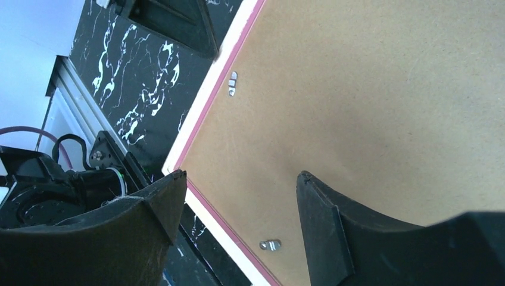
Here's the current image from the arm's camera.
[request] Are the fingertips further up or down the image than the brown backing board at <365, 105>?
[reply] down
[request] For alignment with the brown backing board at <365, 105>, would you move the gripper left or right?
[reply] right
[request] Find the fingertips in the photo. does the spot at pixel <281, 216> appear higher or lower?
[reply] lower
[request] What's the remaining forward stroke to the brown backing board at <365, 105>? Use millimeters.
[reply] 64mm
